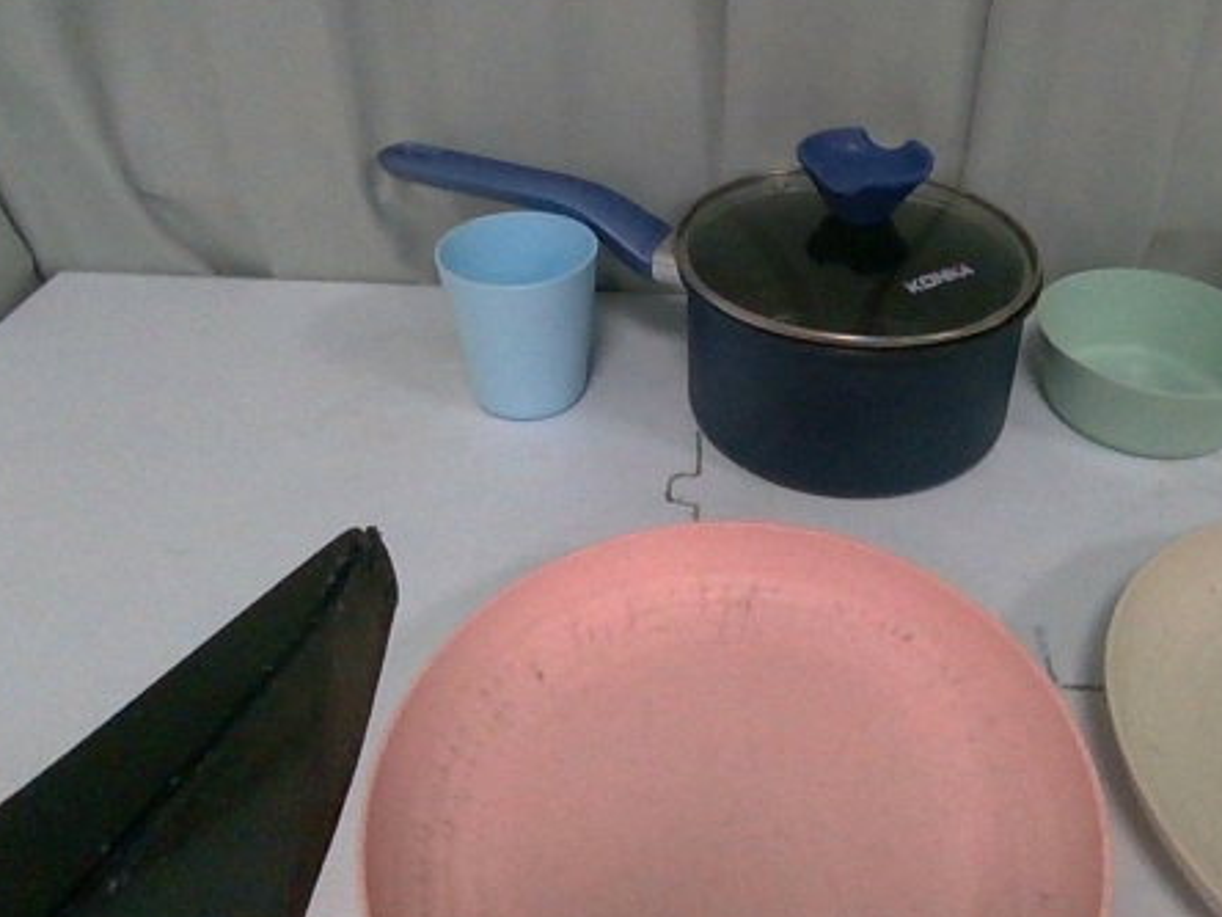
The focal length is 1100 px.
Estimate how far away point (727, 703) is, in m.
0.400
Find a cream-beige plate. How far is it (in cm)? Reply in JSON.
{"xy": [1198, 601], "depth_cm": 43.4}
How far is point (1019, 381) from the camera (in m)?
0.589
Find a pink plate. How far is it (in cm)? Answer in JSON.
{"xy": [714, 733], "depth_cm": 38.9}
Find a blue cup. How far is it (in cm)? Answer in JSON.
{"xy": [543, 334], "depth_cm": 52.1}
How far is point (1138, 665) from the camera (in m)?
0.405
